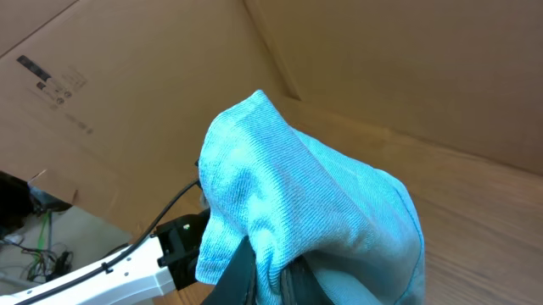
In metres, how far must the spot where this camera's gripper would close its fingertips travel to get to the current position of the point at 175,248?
0.275

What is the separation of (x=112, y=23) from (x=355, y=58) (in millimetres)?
627

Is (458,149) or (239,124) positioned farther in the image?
(458,149)

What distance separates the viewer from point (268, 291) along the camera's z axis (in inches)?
2.93

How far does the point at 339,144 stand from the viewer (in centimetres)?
85.4

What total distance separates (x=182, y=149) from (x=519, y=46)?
0.875 m

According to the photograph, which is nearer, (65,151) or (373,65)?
(373,65)

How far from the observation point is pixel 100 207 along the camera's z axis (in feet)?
2.780

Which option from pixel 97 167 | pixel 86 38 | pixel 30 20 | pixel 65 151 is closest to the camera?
pixel 30 20

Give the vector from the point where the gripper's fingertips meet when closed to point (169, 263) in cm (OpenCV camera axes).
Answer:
(-11.5, 9.4, 22.1)

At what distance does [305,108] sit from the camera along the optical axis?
3.425 feet

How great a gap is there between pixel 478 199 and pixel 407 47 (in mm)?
362

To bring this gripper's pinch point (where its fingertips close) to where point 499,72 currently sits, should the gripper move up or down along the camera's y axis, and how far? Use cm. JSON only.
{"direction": "up", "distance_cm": 17.7}

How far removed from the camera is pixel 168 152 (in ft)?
2.989

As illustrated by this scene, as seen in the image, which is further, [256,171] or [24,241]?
[24,241]

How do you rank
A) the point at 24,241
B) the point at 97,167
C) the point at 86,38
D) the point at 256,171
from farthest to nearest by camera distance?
1. the point at 24,241
2. the point at 97,167
3. the point at 86,38
4. the point at 256,171

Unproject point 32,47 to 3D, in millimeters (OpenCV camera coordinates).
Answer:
(-536, -235, 618)

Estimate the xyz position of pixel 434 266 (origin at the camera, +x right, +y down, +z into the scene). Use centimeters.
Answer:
(32.8, 22.8, 53.9)

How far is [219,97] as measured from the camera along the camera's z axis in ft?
3.121

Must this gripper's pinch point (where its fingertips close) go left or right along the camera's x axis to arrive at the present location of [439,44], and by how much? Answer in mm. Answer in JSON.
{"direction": "right", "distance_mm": 331}

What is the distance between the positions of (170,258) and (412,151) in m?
0.660

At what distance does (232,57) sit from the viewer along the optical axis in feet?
3.037

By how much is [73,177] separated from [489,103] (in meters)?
1.030

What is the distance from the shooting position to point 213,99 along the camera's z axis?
94.0 centimetres

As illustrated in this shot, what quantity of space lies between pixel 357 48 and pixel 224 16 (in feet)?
1.429

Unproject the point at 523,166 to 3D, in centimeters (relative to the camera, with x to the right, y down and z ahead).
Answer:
(54.5, 3.2, 58.3)

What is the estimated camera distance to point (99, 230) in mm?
2422
